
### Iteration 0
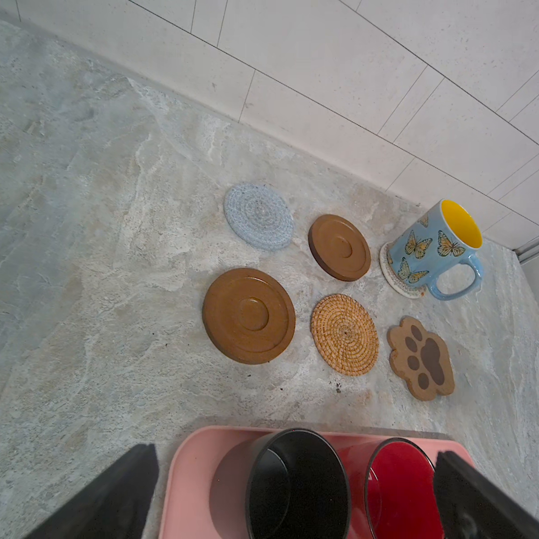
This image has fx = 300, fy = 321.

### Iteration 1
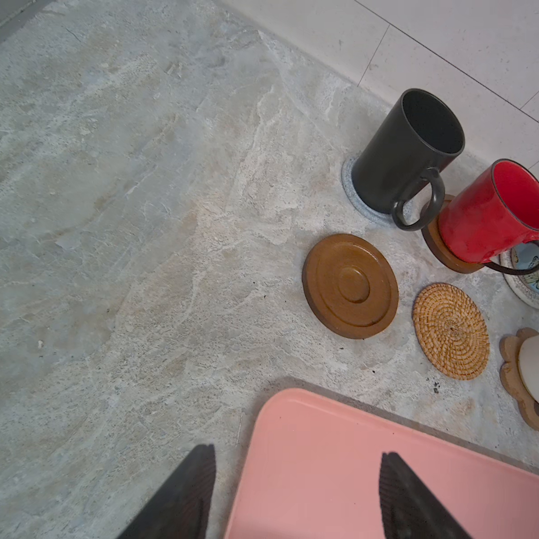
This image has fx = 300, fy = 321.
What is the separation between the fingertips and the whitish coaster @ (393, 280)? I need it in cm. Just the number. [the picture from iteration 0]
44.0
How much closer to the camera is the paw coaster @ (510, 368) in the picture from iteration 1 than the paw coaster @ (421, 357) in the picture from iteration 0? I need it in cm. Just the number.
9.0
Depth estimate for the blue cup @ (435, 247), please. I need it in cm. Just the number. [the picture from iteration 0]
44.0
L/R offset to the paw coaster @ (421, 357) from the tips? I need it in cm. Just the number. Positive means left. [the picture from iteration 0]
-19.1
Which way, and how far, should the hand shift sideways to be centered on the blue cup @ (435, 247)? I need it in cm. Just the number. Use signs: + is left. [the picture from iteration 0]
-20.6
